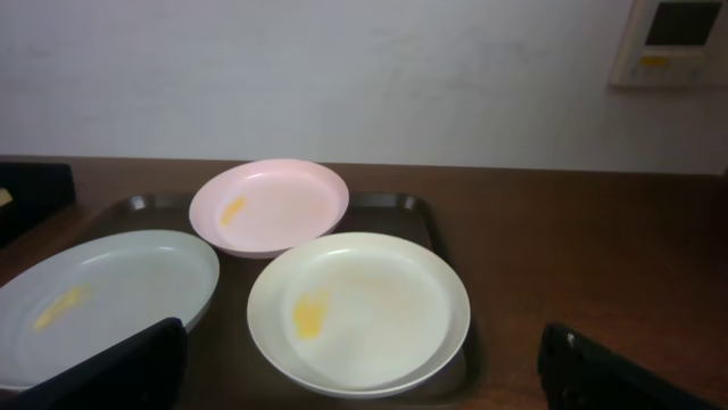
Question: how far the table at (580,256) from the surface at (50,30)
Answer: It's about 789 mm.

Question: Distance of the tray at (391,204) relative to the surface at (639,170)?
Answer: Around 448 mm, point to point.

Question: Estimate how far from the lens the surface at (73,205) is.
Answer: Somewhere near 492 mm.

